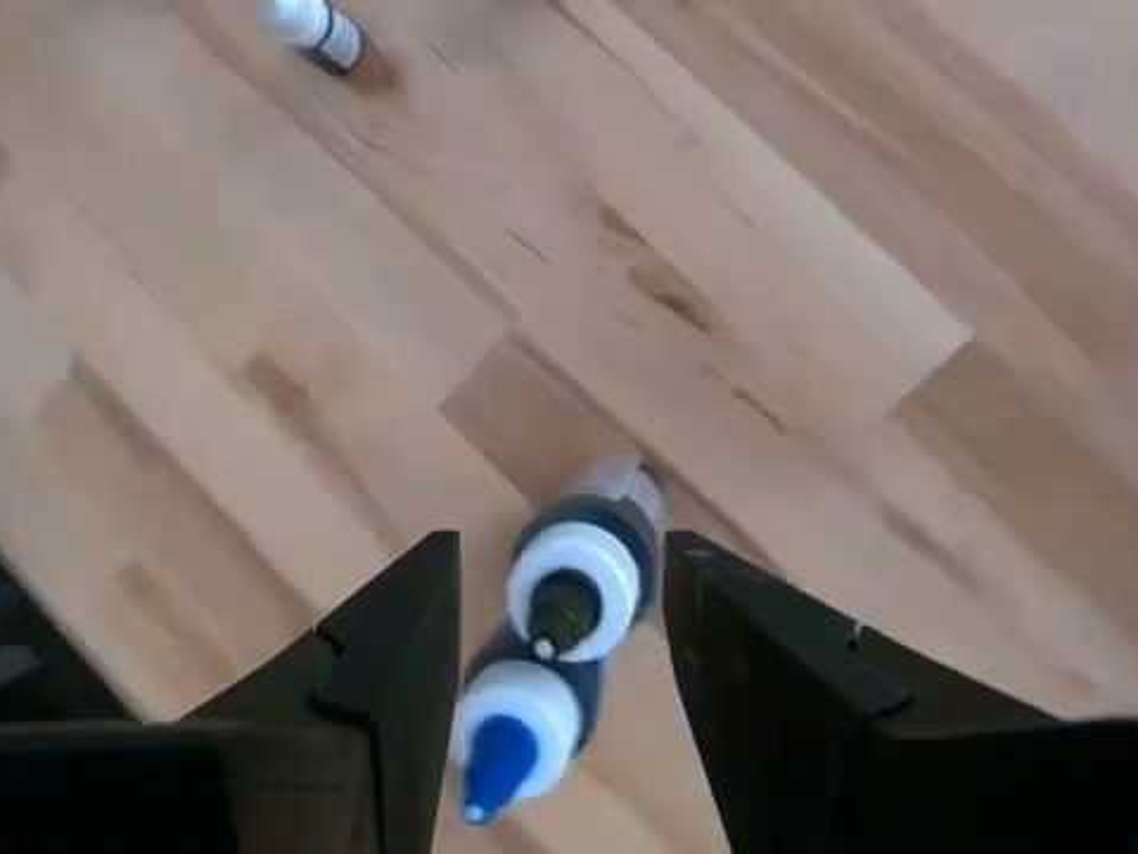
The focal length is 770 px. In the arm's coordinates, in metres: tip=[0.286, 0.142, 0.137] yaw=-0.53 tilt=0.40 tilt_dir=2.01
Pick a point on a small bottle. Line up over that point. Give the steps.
Small bottle: pixel (582, 582)
Where the gripper would land: (671, 429)
Gap right in the image ≈ -0.007 m
Gap up in the image ≈ -0.019 m
Image right, in the arm's axes = (cos(yaw), sin(yaw)) = (cos(-0.53), sin(-0.53)) = (0.863, -0.506)
Image up, in the arm's axes = (-sin(yaw), cos(yaw)) = (0.506, 0.863)
Move = gap right × image right + gap up × image up = -0.007 × (0.863, -0.506) + (-0.019) × (0.506, 0.863) = (-0.016, -0.013) m
Target = tip + move = (0.286, 0.142) + (-0.016, -0.013) = (0.270, 0.129) m
Distance to move = √((-0.016)² + (-0.013)²) = 0.021 m
Lined up already (within 0.02 m)? 0.021 ≥ 0.02, so no
